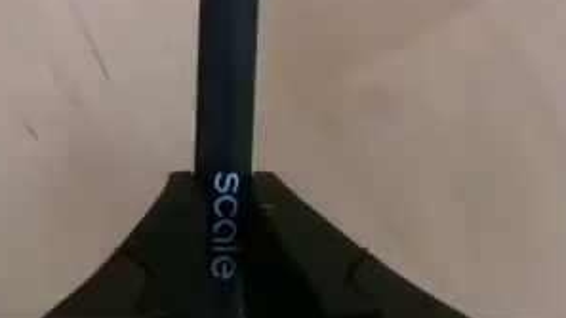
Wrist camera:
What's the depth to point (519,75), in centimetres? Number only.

14.7

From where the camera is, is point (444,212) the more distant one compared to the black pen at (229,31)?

Yes.

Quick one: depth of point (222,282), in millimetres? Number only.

97

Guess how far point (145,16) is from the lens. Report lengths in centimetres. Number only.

14.1

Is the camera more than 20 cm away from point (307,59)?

No.

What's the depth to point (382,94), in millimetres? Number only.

146

